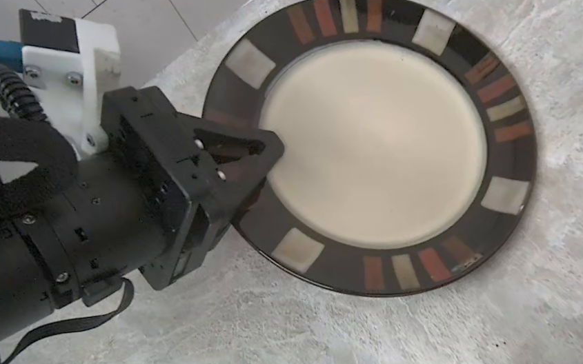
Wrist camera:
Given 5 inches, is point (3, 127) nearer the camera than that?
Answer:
No
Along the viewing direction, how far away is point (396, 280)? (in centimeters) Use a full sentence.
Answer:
Point (396, 280) sits 27.3 centimeters from the camera.
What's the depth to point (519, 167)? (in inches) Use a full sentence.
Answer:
The camera sees point (519, 167) at a depth of 11.7 inches.
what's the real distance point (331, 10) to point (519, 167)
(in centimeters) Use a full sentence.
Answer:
As the crow flies, point (331, 10) to point (519, 167) is 18.2 centimeters.
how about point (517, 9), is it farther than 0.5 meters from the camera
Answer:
No
